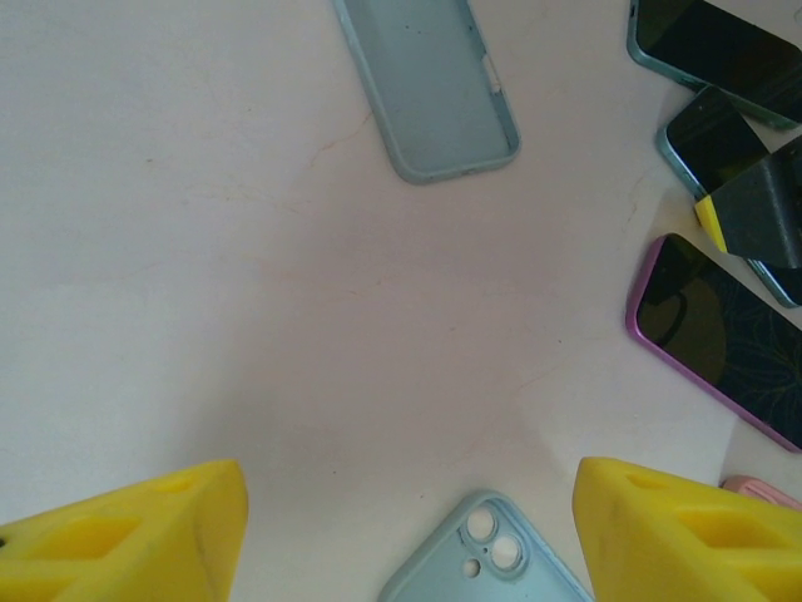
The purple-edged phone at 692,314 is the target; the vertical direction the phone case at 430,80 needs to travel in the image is down.
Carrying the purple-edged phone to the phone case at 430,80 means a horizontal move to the left in the frame.
